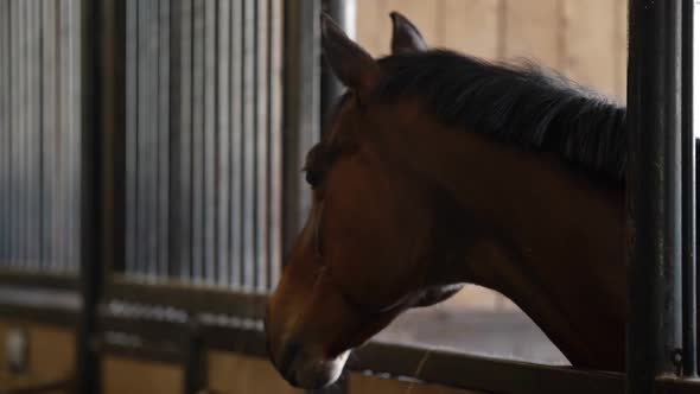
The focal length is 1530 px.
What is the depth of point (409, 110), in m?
3.06
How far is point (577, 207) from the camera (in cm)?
286.7
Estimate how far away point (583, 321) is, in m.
2.88
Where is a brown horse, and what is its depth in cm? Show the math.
Location: (455, 205)
Edge pixels: (294, 245), (622, 166)
Size in pixels = √((622 − 294)² + (245 − 166)²) = 337 px
Physical size ≈ 66.0 cm
Distance from the camera = focal length × physical size / size in pixels = 1530 × 66.0 / 337 = 299.6 cm
